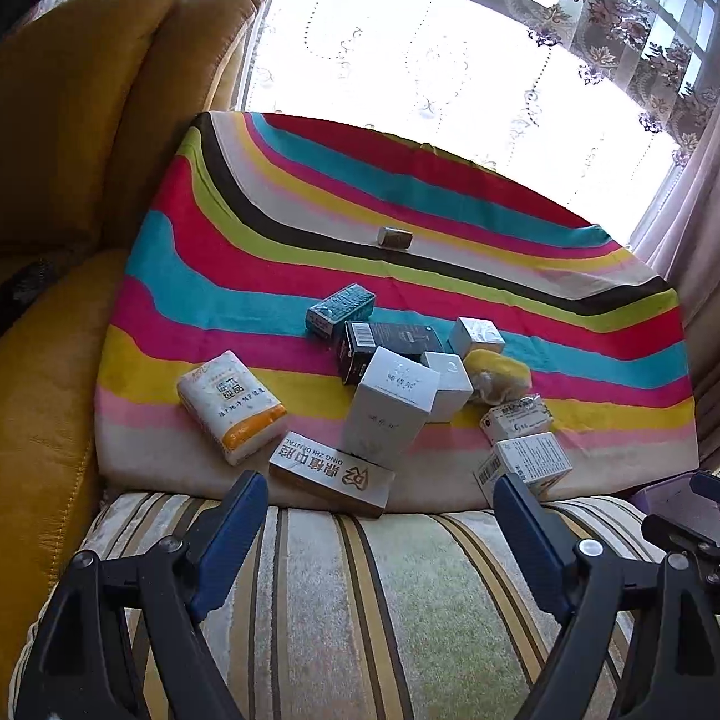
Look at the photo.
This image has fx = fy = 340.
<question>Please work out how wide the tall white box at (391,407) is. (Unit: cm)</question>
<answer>4.1 centimeters</answer>
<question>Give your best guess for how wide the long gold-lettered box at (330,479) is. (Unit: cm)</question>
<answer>3.3 centimeters</answer>
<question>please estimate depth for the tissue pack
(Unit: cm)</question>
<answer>20.8 centimeters</answer>
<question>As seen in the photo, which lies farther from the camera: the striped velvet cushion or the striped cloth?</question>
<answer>the striped cloth</answer>
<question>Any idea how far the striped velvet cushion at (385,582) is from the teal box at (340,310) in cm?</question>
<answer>22.9 centimeters</answer>
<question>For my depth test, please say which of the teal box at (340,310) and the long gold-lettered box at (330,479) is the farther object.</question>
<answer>the teal box</answer>
